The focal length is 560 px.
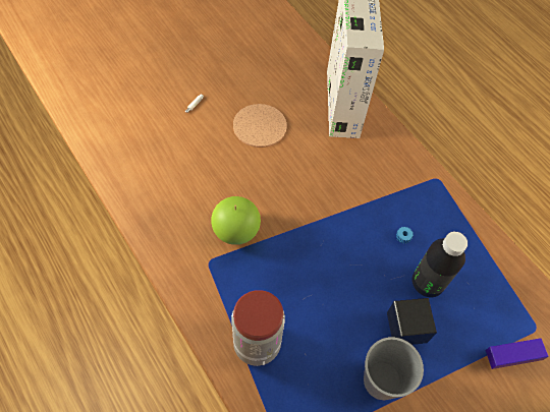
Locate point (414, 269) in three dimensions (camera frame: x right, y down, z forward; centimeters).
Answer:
(21.6, 9.8, 85.6)

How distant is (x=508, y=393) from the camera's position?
2.508ft

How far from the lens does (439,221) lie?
2.955 feet

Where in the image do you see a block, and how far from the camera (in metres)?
(516, 353), 0.773 metres

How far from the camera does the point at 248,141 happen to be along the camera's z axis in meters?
0.962

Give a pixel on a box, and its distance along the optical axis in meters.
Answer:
(353, 56), 0.812 meters

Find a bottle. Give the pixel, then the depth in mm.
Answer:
[440, 265], 749 mm

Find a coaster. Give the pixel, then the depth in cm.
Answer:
(260, 125), 98.1 cm

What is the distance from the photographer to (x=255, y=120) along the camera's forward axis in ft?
3.236

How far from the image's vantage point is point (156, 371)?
1.565m

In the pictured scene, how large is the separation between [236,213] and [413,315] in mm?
290

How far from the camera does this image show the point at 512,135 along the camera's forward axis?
6.692ft

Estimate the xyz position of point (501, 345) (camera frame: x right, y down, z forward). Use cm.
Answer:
(32.4, 20.0, 77.8)

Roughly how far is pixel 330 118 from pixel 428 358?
1.420 feet

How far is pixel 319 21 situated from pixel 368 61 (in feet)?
5.185

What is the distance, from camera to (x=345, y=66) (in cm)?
83.1

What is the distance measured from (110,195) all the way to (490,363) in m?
0.628

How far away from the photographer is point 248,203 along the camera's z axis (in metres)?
0.832
